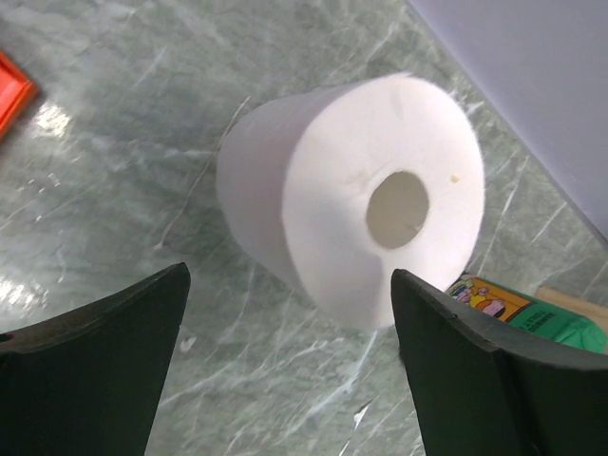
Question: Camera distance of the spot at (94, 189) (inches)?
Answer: 8 in

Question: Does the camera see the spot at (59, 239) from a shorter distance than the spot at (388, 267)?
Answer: No

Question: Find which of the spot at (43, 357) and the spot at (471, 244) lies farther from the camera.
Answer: The spot at (471, 244)

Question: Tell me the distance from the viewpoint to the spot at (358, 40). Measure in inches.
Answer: 10 in

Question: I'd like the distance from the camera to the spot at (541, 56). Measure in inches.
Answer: 10 in

